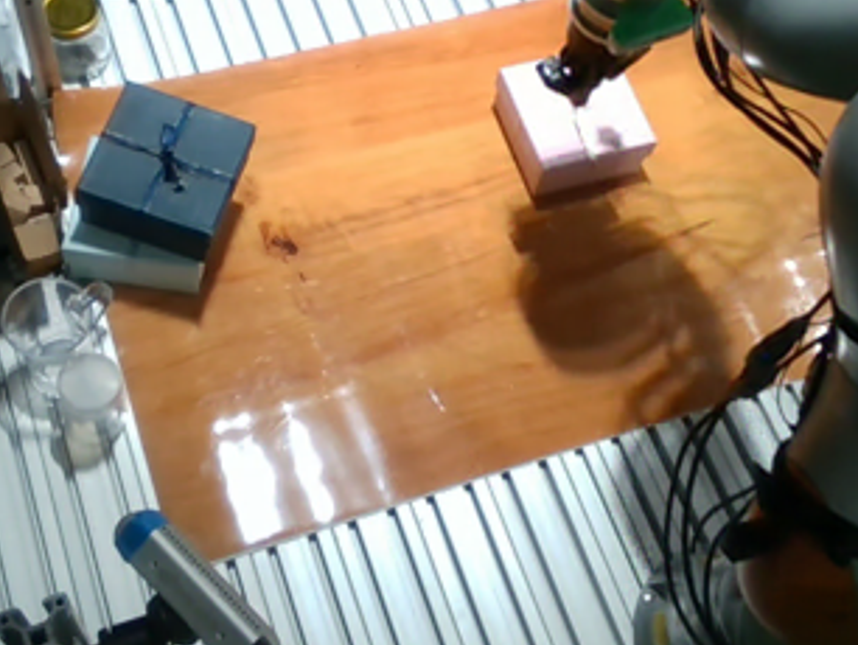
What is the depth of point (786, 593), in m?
0.958
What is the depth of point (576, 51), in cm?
128.2
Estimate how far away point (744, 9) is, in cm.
90.5
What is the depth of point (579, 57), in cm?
129.1
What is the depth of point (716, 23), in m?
0.950
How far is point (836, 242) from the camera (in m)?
0.805
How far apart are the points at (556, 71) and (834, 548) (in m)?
0.585
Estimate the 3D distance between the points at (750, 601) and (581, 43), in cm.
56.4
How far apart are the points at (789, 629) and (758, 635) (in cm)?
2.9
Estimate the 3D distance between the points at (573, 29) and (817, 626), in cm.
61.3
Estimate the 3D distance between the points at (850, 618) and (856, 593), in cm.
2.4
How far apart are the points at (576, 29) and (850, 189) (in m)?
0.537
